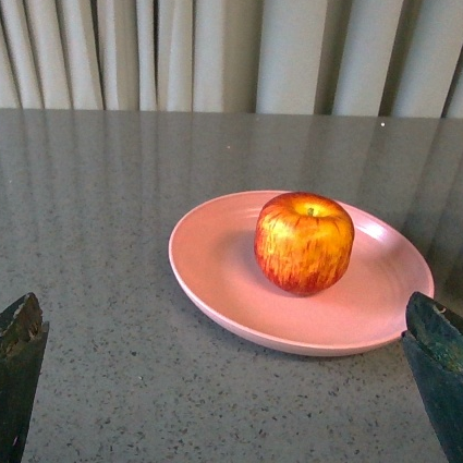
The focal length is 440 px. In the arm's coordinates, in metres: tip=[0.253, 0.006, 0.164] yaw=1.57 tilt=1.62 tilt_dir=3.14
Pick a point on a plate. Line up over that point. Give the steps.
Plate: pixel (210, 256)
Spot straight below the gripper: below the picture
Error right in the picture ≈ 0.025 m
Error up in the picture ≈ 0.220 m
Picture right, in the arm's axes = (cos(yaw), sin(yaw)) = (cos(1.57), sin(1.57)) = (0.001, 1.000)
Picture up, in the arm's axes = (-sin(yaw), cos(yaw)) = (-1.000, 0.001)
Move = error right * picture right + error up * picture up = 0.025 * (0.001, 1.000) + 0.220 * (-1.000, 0.001) = (-0.220, 0.025) m
New position = tip + move = (0.253, 0.006) + (-0.220, 0.025) = (0.033, 0.031) m
Distance to move = sqrt((-0.220)^2 + 0.025^2) = 0.221 m
Lined up to begin with (within 0.02 m)? 0.221 >= 0.02, so no
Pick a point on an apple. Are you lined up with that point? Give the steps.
Apple: pixel (305, 242)
Spot straight below the gripper: below the picture
Error right in the picture ≈ 0.080 m
Error up in the picture ≈ 0.165 m
Picture right, in the arm's axes = (cos(yaw), sin(yaw)) = (cos(1.57), sin(1.57)) = (0.001, 1.000)
Picture up, in the arm's axes = (-sin(yaw), cos(yaw)) = (-1.000, 0.001)
Move = error right * picture right + error up * picture up = 0.080 * (0.001, 1.000) + 0.165 * (-1.000, 0.001) = (-0.165, 0.080) m
New position = tip + move = (0.253, 0.006) + (-0.165, 0.080) = (0.088, 0.086) m
Distance to move = sqrt((-0.165)^2 + 0.080^2) = 0.183 m
Lined up (within 0.02 m)? 0.183 >= 0.02, so no
